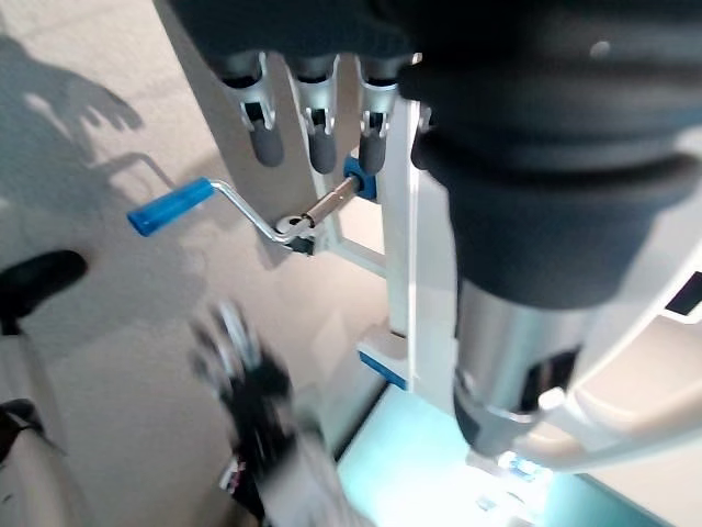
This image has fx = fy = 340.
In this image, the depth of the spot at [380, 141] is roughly 18.3 centimetres.
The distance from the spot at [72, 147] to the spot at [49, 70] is 10.3 centimetres.
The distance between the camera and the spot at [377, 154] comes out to 18.8 centimetres.
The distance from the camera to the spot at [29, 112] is 47.4 centimetres.
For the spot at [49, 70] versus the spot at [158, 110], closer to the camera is the spot at [49, 70].
